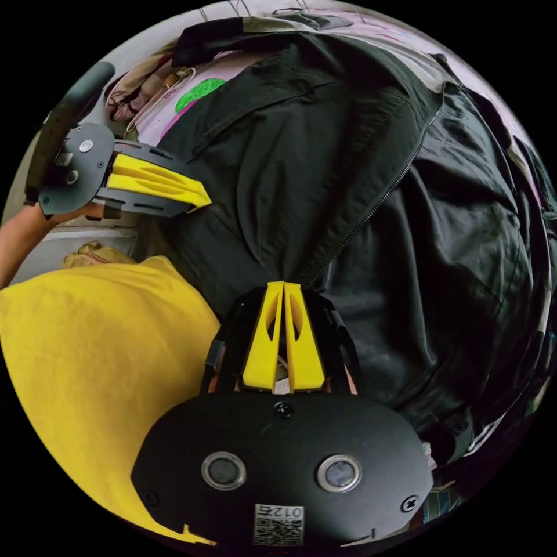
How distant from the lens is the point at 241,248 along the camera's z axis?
7.23 inches

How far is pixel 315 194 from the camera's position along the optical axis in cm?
15.1

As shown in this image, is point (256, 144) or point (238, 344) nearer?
point (238, 344)

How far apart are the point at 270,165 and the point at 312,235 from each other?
0.330 ft

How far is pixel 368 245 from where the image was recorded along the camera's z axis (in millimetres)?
142

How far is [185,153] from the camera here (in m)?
0.190

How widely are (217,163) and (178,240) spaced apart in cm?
12.3

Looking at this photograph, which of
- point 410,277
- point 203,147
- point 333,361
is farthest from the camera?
point 203,147

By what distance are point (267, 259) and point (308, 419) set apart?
0.154 meters

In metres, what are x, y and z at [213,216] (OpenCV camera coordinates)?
(-0.085, -0.086, 0.190)

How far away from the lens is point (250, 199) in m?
0.172

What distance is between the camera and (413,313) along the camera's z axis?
0.424 ft

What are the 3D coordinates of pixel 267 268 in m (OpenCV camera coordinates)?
(-0.013, -0.017, 0.178)

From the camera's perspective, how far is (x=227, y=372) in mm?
60

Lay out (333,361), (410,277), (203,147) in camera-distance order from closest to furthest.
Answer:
(333,361)
(410,277)
(203,147)

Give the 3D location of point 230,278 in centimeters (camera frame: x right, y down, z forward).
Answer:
(-5.8, -0.6, 18.5)

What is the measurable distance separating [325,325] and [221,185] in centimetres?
20.8

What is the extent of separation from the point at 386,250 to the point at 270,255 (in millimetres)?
120

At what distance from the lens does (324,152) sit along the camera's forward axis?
0.140 m

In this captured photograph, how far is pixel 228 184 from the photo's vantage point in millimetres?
181

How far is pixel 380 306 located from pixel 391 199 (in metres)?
0.107

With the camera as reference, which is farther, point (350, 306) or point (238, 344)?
point (350, 306)
